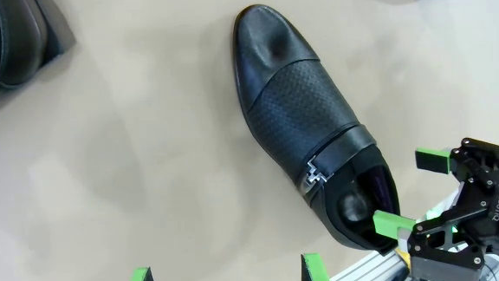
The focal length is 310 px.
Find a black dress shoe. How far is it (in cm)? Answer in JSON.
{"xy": [298, 116], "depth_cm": 26.8}
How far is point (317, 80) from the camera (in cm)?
26.8
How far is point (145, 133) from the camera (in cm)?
30.0
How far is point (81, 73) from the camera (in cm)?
26.8
